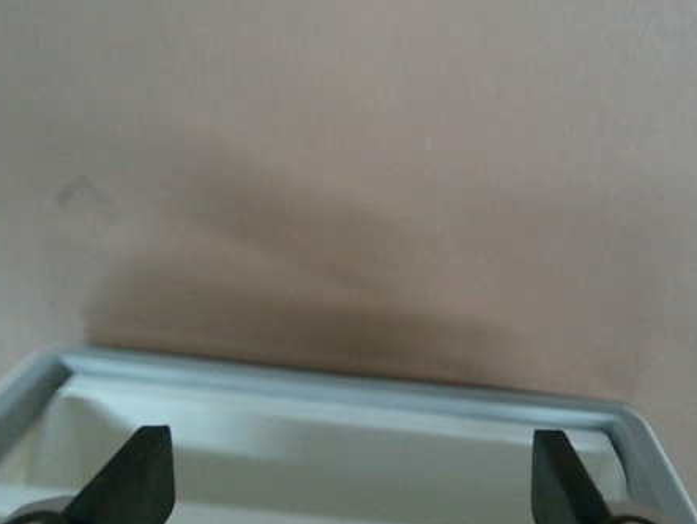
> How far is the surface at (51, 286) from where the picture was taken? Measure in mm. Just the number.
295
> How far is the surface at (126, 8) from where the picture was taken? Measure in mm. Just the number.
237
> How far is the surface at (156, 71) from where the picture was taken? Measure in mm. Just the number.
245
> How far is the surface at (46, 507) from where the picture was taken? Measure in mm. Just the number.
151
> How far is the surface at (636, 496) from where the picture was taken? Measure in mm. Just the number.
249
